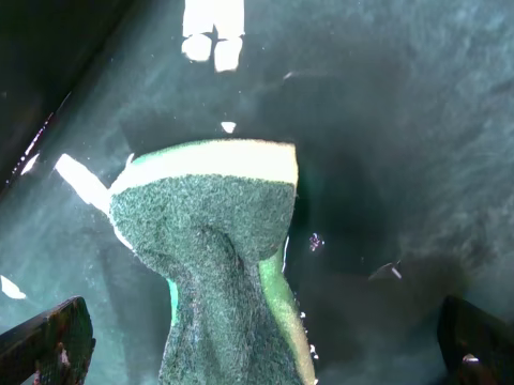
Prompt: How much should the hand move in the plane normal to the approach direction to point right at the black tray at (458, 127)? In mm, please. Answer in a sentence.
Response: To center the black tray at (458, 127) on the tool axis, the gripper moves 62 mm to the right and 42 mm up.

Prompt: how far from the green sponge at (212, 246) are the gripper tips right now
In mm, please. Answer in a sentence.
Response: The fingertips are 24 mm from the green sponge at (212, 246).

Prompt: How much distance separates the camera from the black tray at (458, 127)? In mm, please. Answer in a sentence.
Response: I'd estimate 110 mm.

